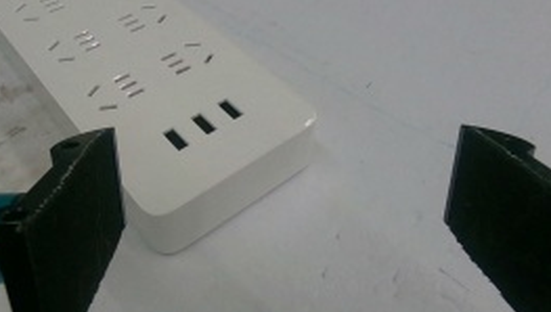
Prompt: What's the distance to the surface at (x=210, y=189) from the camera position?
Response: 16.9 centimetres

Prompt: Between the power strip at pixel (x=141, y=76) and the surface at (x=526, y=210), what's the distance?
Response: 16.8 centimetres

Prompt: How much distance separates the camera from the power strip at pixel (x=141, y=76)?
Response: 20.7 centimetres

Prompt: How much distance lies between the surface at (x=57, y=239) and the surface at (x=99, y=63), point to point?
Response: 15.3 centimetres

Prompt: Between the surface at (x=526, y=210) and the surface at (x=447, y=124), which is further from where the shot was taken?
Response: The surface at (x=447, y=124)

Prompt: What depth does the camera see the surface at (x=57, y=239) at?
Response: 7.7 centimetres

